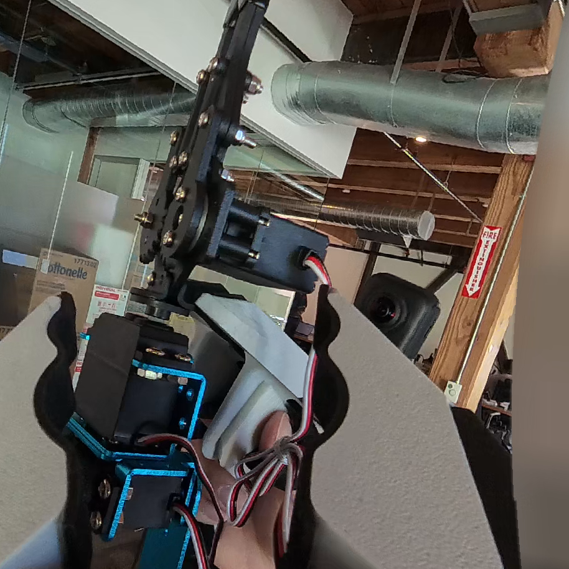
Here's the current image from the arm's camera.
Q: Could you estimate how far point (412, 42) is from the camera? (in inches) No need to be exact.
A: 145 inches.
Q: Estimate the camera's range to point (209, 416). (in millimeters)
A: 197 millimeters.
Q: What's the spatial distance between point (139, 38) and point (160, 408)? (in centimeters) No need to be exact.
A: 289 centimeters.
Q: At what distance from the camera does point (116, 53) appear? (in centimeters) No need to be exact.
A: 394 centimeters.
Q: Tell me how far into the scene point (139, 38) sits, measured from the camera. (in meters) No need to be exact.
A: 2.64 meters.
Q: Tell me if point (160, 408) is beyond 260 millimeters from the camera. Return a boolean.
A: False
